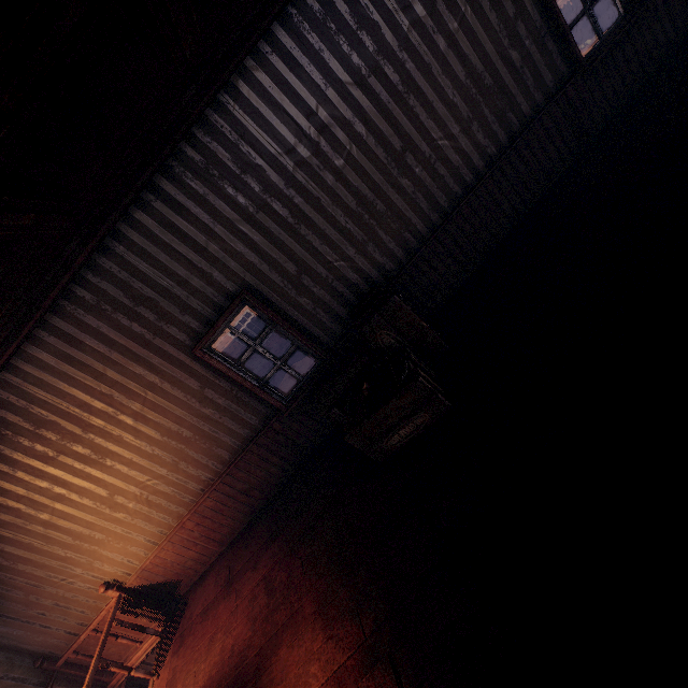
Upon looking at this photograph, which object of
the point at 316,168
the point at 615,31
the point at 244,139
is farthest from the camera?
the point at 615,31

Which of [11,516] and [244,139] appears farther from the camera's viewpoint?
[11,516]

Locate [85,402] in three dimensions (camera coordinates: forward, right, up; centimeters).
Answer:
(429, -322, -73)

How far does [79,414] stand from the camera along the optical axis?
14.1 ft

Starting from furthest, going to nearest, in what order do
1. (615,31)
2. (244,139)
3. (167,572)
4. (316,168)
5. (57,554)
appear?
(167,572) > (57,554) > (615,31) > (316,168) > (244,139)

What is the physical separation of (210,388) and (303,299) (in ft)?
5.70

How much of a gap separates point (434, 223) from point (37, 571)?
7.36 meters

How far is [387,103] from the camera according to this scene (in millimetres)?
4070

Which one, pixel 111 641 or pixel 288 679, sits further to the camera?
pixel 111 641

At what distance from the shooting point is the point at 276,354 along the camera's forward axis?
15.8 metres

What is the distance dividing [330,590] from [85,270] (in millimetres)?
4305

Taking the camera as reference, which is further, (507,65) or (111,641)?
(111,641)

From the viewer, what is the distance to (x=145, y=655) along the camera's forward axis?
5664mm

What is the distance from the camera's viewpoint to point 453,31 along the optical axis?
13.1 feet

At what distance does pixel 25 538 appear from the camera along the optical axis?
4641 mm

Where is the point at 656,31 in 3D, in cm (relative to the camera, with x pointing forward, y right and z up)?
(455, 413, 413)

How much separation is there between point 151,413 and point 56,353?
1.26 metres

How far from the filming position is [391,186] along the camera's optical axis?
172 inches

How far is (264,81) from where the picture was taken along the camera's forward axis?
371 cm

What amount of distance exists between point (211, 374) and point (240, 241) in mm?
1773

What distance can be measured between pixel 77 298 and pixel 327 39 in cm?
399

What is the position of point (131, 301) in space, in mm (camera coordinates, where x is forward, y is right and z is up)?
(4062, -2507, 501)

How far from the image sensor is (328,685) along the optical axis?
112 inches
